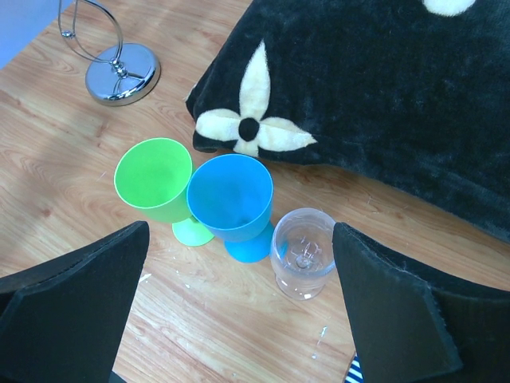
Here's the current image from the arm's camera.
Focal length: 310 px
### Does the TCP fall short of the blue cup at <231, 189> after 7.5cm along its heading?
yes

### Project the fingertip-to-green cup at <154, 171> vector onto the approach axis: how long is it?
To be level with the green cup at <154, 171>, the gripper must still advance 17.4cm.

### Which side of the fingers is the blue cup at <231, 189> on, and how far over?
The left-right offset of the blue cup at <231, 189> with respect to the end effector is 1.8cm to the left.

### left or right for the green cup at <154, 171>
The green cup at <154, 171> is positioned to the gripper's left.

